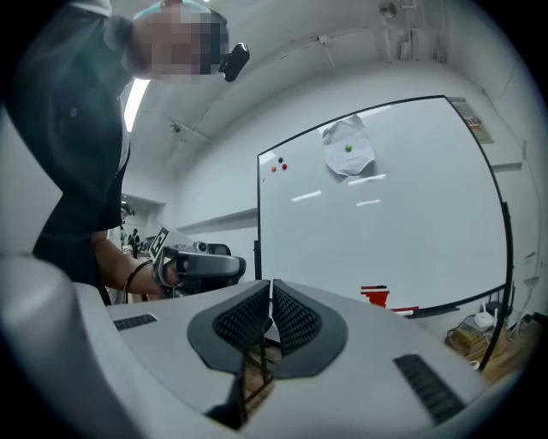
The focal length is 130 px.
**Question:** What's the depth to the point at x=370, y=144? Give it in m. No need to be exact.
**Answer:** about 0.44 m

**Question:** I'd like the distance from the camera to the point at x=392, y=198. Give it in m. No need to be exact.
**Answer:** about 0.38 m

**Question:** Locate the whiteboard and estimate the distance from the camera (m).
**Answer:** x=386, y=231, 0.38 m

